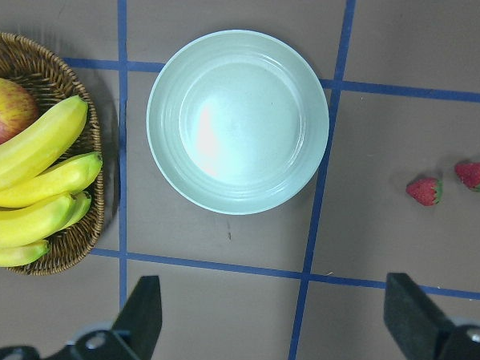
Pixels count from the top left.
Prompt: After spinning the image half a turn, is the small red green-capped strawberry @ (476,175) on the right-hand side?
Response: no

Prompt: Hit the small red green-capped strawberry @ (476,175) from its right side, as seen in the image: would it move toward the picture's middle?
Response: yes

